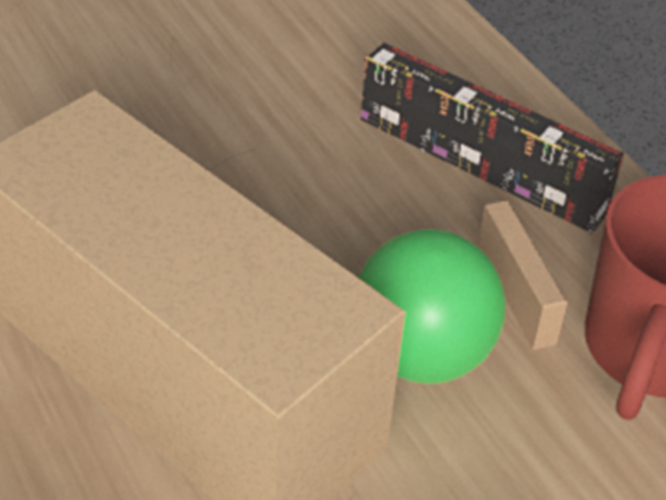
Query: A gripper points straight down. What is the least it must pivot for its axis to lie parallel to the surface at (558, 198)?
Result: 0°
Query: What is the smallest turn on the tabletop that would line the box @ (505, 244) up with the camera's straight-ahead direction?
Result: 20°
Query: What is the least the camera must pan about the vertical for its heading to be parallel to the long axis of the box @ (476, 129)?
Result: 58°
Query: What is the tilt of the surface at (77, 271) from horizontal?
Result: 90°
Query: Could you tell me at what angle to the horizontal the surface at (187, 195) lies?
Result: 0°
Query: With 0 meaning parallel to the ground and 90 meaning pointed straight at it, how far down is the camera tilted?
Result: 47°
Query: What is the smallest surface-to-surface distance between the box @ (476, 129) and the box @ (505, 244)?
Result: 3 cm
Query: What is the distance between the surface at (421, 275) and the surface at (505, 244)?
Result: 8 cm
